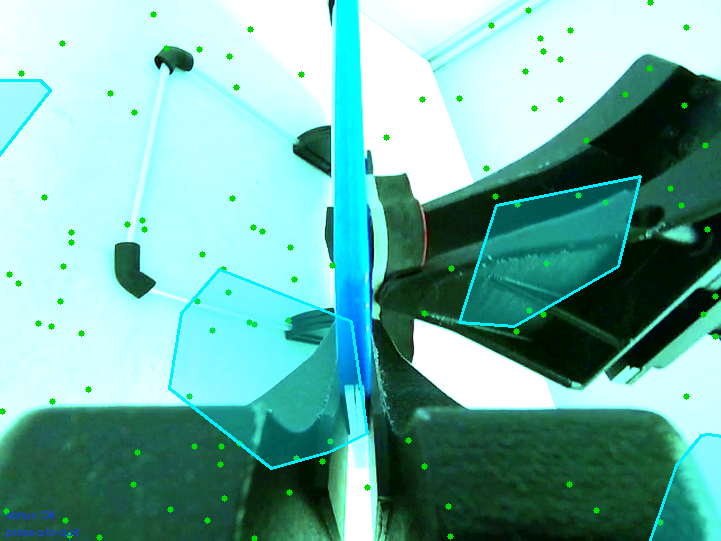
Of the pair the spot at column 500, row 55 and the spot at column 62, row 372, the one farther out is the spot at column 500, row 55.
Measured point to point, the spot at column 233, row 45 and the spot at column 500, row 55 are 21.5 inches apart.
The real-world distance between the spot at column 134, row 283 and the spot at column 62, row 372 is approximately 1.9 inches.
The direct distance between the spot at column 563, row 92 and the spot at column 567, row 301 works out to 26.2 inches.
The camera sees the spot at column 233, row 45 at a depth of 12.6 inches.
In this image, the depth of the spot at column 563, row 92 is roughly 26.2 inches.
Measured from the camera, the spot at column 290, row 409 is 2.9 inches away.
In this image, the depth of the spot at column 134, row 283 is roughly 7.9 inches.
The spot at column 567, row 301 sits 5.1 inches from the camera.
